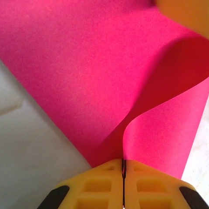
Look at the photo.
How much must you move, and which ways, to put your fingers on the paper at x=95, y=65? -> 1.3 cm left, 5.5 cm up, 0.7 cm forward.
